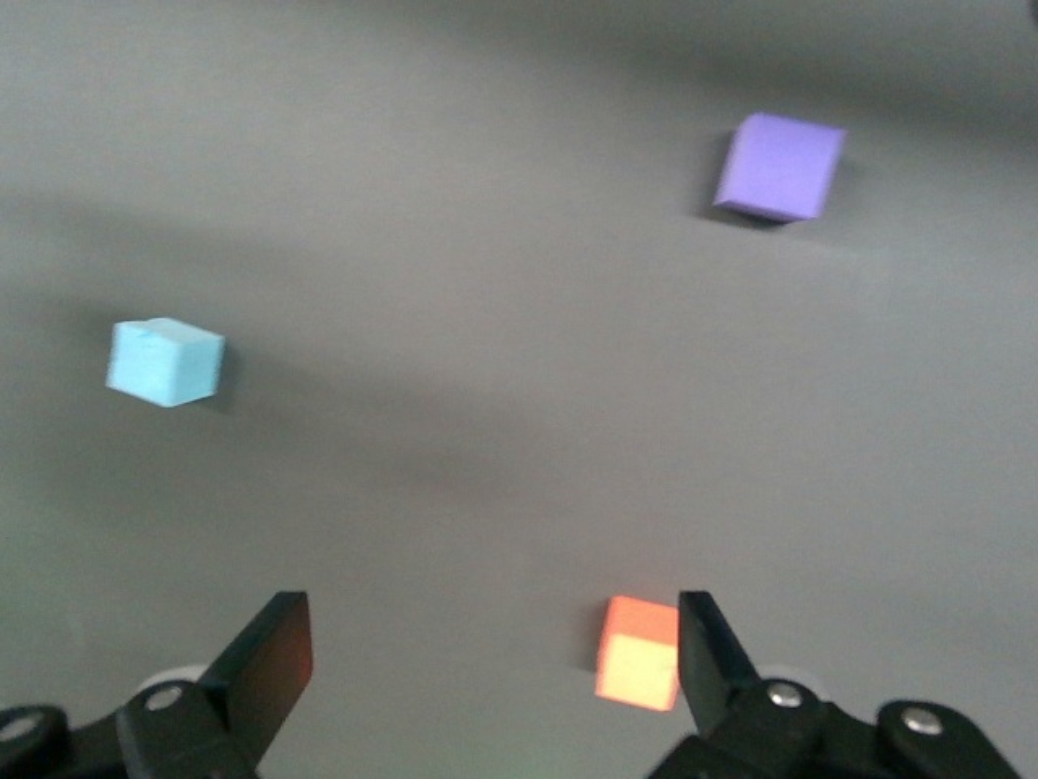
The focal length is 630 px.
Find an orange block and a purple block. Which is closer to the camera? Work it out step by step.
Orange block: at (638, 651), depth ≈ 52.9 cm
Purple block: at (780, 166), depth ≈ 44.3 cm
Compare the depths: 44.3 < 52.9
Answer: purple block
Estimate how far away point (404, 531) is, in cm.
60.2
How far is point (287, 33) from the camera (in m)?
0.522
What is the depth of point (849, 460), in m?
0.530
